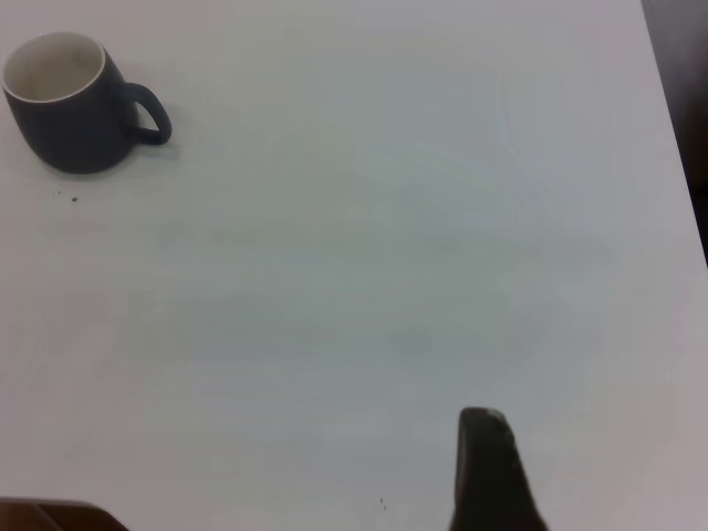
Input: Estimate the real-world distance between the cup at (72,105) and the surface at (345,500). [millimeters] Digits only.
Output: 357
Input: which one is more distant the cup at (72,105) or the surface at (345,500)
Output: cup at (72,105)
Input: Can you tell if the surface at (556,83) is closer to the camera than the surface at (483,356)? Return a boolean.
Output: false
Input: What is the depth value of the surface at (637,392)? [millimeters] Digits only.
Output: 482
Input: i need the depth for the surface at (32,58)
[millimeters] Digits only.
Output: 552
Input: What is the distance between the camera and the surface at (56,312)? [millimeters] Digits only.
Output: 521
